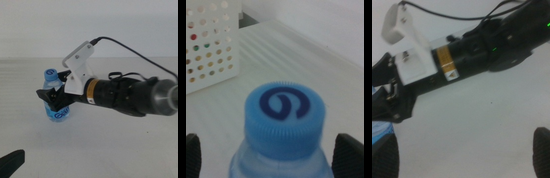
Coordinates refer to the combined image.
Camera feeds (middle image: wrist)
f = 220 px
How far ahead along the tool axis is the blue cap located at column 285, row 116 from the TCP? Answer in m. About 0.17 metres along the axis.
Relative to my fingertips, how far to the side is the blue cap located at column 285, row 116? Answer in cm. 3 centimetres right, more or less.
